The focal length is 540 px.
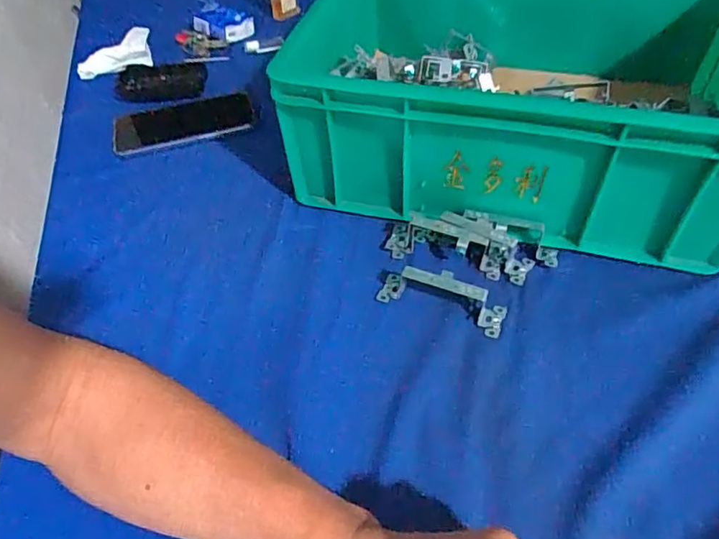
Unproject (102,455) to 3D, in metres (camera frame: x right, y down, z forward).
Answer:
(-0.156, 0.113, 0.322)

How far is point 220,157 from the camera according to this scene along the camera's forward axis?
0.601 meters

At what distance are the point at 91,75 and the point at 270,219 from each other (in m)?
0.353

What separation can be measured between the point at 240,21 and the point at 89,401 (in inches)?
22.30

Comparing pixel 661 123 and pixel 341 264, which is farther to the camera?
pixel 341 264

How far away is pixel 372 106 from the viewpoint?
1.411ft

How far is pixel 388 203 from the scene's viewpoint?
20.25 inches

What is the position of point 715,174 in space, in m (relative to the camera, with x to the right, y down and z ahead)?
(0.258, -0.069, 0.398)

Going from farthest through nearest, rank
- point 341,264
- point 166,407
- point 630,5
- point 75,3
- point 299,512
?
point 75,3
point 630,5
point 341,264
point 166,407
point 299,512

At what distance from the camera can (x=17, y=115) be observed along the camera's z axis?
99.7 centimetres

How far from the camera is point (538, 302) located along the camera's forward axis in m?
0.457

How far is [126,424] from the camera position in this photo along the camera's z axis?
0.326 meters

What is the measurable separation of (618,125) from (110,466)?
404 mm

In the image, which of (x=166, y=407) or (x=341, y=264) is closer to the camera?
(x=166, y=407)

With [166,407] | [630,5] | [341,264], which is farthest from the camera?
[630,5]

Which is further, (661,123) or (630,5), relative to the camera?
(630,5)

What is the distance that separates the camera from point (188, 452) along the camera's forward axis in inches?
12.49

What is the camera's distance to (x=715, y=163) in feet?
1.279

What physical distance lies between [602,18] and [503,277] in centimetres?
36.5

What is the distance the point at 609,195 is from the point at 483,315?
13.9 cm

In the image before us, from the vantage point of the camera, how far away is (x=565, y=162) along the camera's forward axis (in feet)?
1.411

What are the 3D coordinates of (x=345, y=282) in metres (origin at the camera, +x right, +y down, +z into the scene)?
(-0.013, 0.012, 0.489)

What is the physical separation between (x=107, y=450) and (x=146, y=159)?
1.224 ft
